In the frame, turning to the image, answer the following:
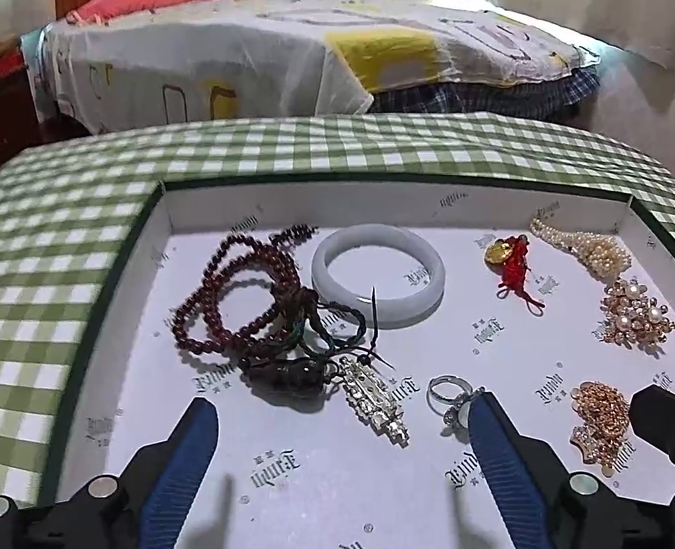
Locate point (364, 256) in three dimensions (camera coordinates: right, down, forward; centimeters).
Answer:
(1.5, -1.0, 22.7)

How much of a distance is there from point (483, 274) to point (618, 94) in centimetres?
166.5

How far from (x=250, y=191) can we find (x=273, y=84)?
14.47 inches

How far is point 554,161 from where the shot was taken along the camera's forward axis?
0.339 metres

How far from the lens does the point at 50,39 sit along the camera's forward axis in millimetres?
1308

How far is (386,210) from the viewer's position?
244 mm

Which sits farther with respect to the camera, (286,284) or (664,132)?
(664,132)

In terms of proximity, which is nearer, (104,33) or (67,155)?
(67,155)

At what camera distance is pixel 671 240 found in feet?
0.686

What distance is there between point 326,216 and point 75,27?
1.895m

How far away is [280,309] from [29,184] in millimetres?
318

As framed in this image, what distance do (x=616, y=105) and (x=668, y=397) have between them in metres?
1.759

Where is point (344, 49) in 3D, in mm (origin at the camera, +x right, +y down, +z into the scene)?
(7, -281, 455)

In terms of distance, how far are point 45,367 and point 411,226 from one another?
0.733ft

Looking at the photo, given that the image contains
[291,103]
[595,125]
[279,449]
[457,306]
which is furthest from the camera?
[595,125]

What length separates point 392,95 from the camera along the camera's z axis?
21.37 inches

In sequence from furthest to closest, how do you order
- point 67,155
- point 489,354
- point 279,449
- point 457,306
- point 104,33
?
point 104,33 > point 67,155 > point 457,306 > point 489,354 > point 279,449

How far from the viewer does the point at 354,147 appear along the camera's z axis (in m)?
0.337

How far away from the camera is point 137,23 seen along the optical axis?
2.632ft

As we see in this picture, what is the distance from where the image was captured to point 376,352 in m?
0.178

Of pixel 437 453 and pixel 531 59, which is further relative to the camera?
pixel 531 59

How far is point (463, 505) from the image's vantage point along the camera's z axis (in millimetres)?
127

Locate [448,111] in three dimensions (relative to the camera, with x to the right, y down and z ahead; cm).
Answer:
(18.5, -27.5, 63.2)
